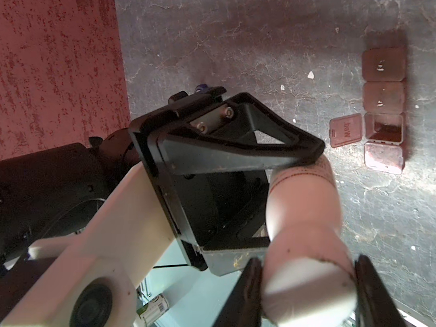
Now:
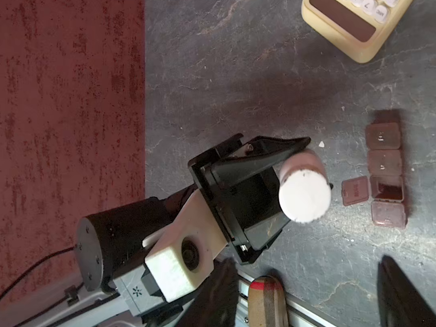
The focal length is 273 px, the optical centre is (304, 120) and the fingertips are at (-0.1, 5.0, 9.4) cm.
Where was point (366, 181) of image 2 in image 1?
[360, 120]
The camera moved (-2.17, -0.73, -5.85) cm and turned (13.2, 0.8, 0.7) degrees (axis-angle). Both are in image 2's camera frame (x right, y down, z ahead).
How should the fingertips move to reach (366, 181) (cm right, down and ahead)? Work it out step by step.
Same point in image 1: (360, 120)
Lens distortion: small
Without the rotation = (360, 120) rotated by (-13.2, -0.8, -0.7) degrees = (358, 183)
Disparity in x = 358 − 366 = -8 px, too small to triangulate
Estimated depth ≈ 33.1 cm
Right of the camera ≈ 7.6 cm
Down from the camera ≈ 7.0 cm
From the fingertips = (right, down, depth) − fingertips = (7.6, 7.0, 33.1) − (-0.1, 5.0, 9.4) = (7.7, 2.0, 23.7) cm
Is that point where the fingertips would close? no
